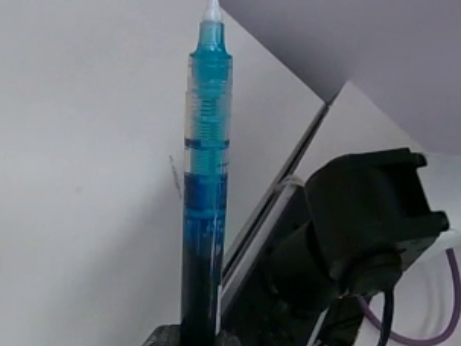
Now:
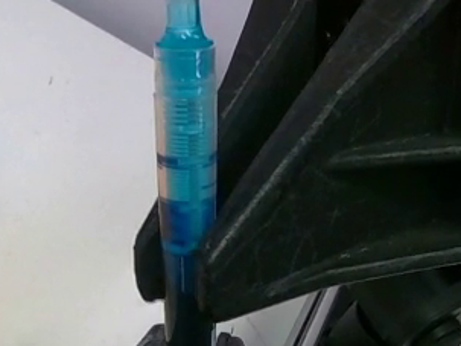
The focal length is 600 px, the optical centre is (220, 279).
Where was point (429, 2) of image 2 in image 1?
moved
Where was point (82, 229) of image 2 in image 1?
[23, 97]
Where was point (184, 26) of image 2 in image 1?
moved
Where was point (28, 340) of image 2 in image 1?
out of view
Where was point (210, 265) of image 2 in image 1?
moved
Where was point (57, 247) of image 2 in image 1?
out of view
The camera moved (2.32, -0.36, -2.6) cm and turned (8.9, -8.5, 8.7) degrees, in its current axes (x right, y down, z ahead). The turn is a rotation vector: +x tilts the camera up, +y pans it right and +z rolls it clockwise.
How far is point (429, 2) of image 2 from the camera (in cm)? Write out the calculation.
Match in image 1: it moved, so can't triangulate
Estimated depth ≈ 10.4 cm
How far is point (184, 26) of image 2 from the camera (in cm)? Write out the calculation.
Match in image 1: it moved, so can't triangulate
Estimated depth ≈ 8.8 cm
